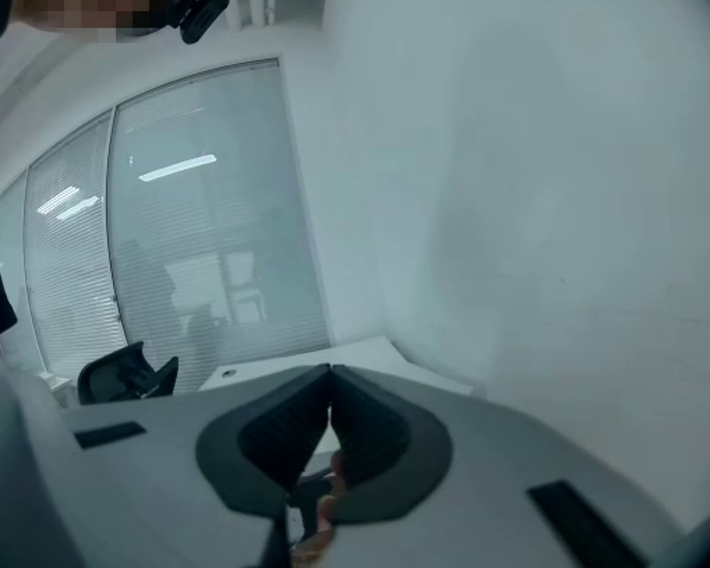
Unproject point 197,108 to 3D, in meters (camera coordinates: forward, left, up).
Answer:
(0.660, 0.777, 0.867)

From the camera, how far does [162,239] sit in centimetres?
71.9

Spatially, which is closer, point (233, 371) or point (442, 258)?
point (442, 258)

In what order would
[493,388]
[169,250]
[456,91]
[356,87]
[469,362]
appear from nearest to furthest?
[456,91] → [493,388] → [469,362] → [356,87] → [169,250]

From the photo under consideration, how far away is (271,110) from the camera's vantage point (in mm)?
762

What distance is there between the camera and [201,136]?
695 millimetres

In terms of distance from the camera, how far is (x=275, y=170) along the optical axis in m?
0.813

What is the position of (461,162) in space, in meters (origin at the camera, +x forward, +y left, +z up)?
(0.380, -0.230, 0.248)

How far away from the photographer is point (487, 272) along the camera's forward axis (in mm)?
409

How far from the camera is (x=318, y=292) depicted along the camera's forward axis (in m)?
0.929

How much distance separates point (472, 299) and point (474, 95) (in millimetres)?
426

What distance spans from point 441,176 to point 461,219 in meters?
0.116

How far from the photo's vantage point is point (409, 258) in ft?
2.257

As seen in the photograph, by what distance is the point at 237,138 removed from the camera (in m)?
0.745

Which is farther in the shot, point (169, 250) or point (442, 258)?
point (169, 250)

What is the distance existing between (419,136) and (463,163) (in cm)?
17.2

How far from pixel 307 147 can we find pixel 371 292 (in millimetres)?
733

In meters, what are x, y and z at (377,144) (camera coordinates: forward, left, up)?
(0.662, -0.090, 0.499)

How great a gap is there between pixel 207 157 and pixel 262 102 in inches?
15.36

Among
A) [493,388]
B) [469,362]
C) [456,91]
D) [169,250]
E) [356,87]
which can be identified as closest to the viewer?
[456,91]

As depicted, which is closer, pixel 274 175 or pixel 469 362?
pixel 469 362

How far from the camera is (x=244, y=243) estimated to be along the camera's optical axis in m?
0.822

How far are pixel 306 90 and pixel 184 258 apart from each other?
3.331ft
